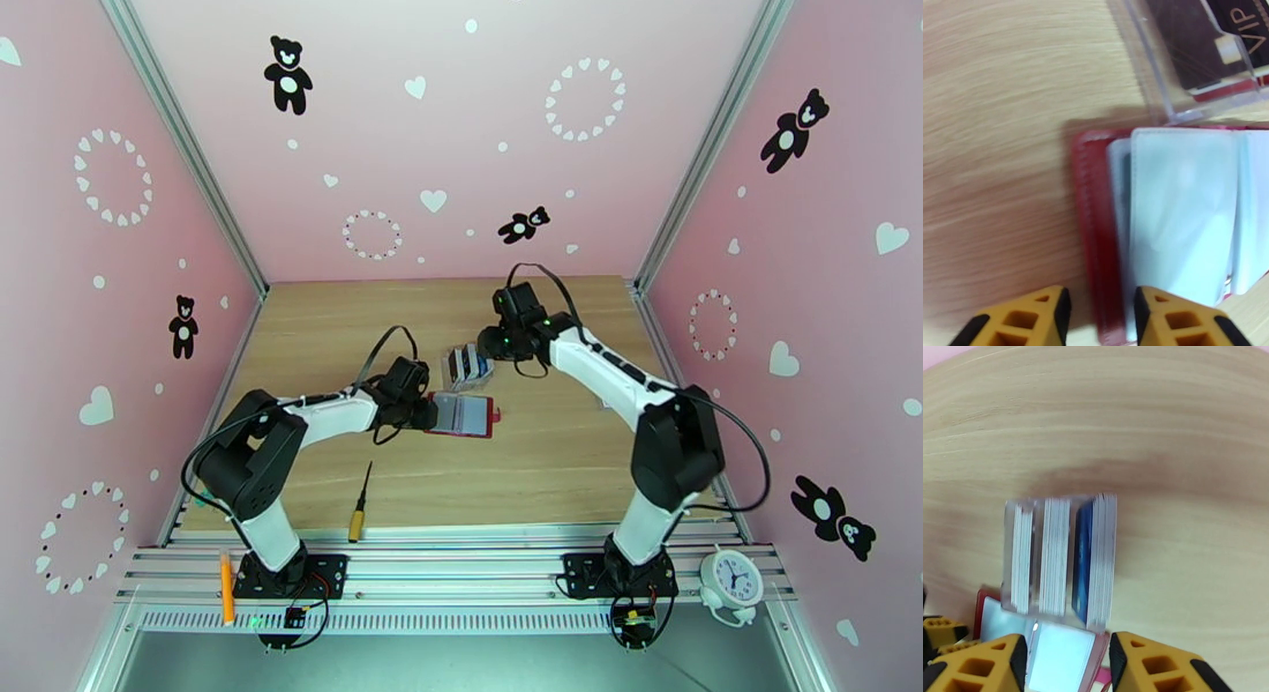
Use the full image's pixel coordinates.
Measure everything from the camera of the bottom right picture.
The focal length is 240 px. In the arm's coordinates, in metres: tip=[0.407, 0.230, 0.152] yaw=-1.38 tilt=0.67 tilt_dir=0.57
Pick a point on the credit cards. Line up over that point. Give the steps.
Credit cards: pixel (1094, 559)
Going straight down, the gripper lands at: (1096, 612)
Error right in the picture ~ -0.001 m
Error up in the picture ~ 0.036 m
Picture right, in the arm's axes = (cos(yaw), sin(yaw)) = (cos(-1.38), sin(-1.38)) = (0.190, -0.982)
Picture up, in the arm's axes = (-sin(yaw), cos(yaw)) = (0.982, 0.190)
Move = error right * picture right + error up * picture up = -0.001 * (0.190, -0.982) + 0.036 * (0.982, 0.190) = (0.035, 0.008) m
Goal = tip + move = (0.407, 0.230) + (0.035, 0.008) = (0.442, 0.238) m
Distance to move = sqrt(0.035**2 + 0.008**2) = 0.036 m
Already lined up (within 0.02 m)? 0.036 >= 0.02, so no
